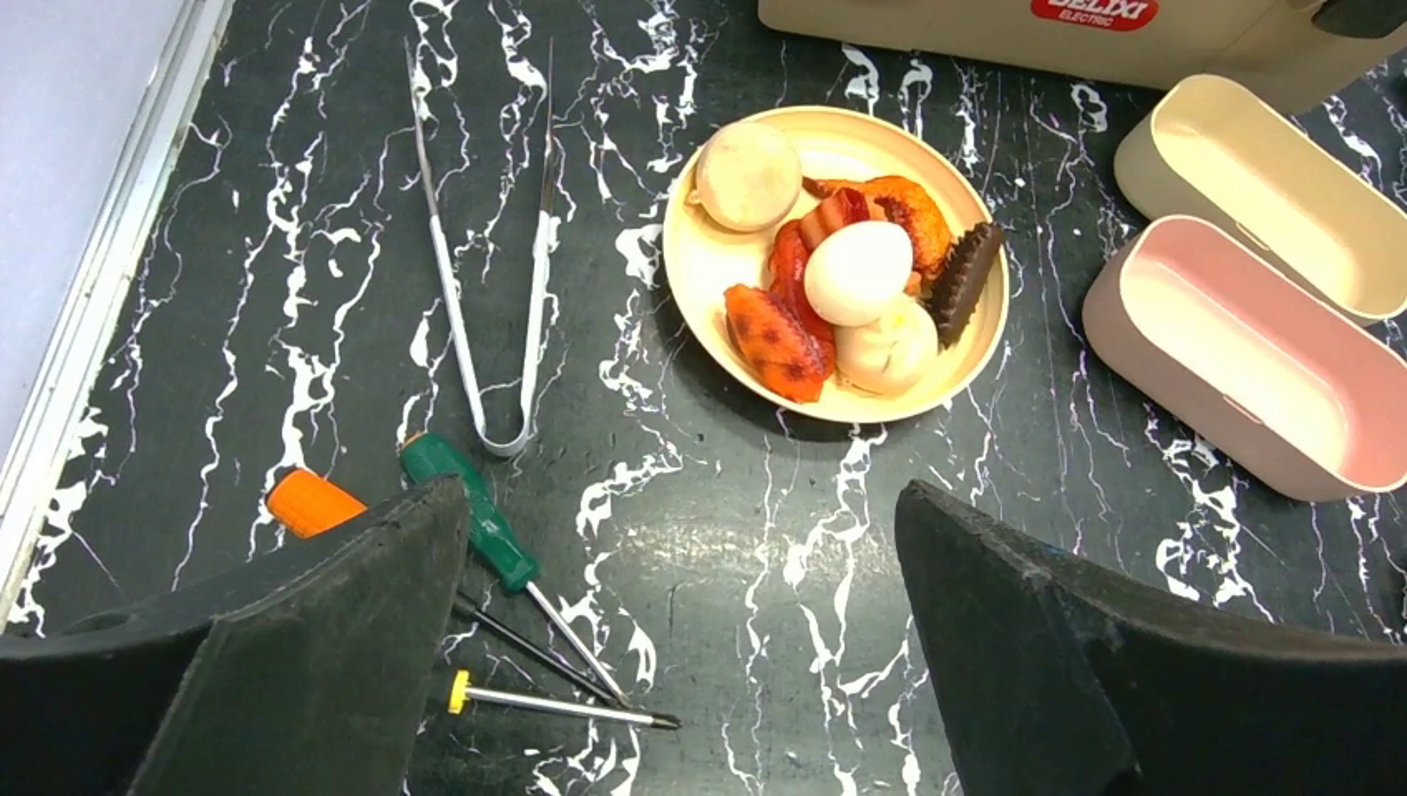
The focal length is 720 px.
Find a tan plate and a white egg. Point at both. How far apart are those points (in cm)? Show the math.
Tan plate: pixel (851, 145), depth ≈ 43.6 cm
White egg: pixel (861, 257), depth ≈ 35.1 cm
Difference across the image ≈ 8.8 cm
Depth difference = 43.6 - 35.1 = 8.5 cm
Straight-line distance = √(difference across the image² + depth difference²) = √(8.8² + 8.5²) = 12.2 cm
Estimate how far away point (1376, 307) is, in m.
0.448
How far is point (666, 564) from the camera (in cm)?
35.8
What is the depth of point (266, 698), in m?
0.079
